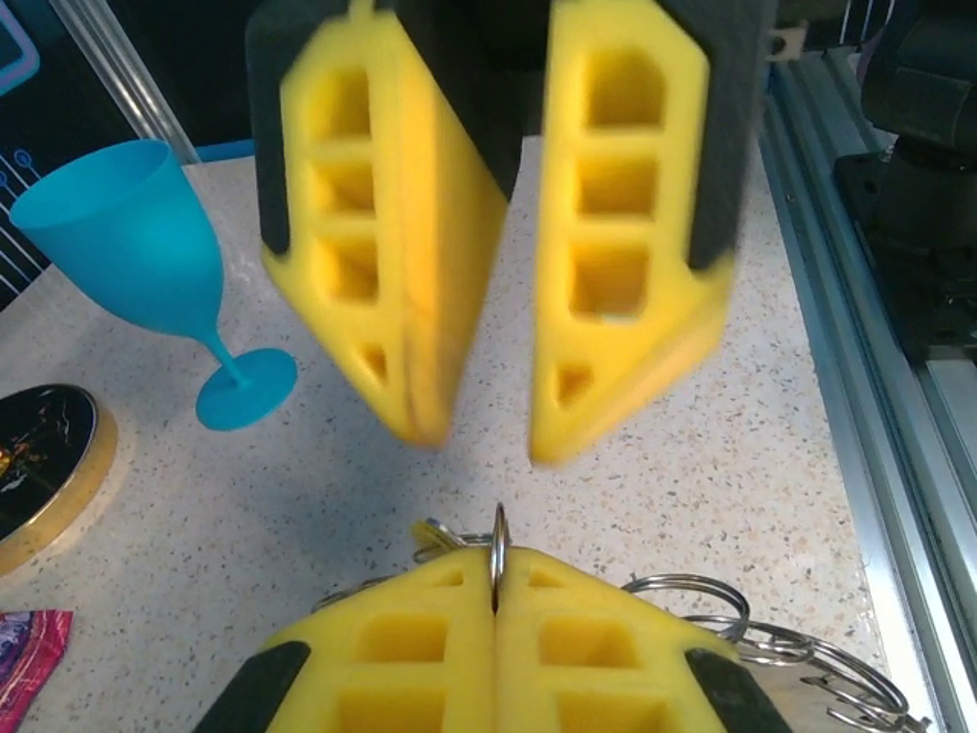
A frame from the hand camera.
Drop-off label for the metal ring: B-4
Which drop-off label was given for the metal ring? B-4
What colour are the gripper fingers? Yellow with black parts
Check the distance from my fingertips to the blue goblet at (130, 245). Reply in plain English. The straight-line distance between the gripper tips and the blue goblet at (130, 245) is 28.4 centimeters.
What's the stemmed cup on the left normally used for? It's normally used for drinking beverages.
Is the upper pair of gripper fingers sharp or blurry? The upper gripper fingers look a bit blurry.
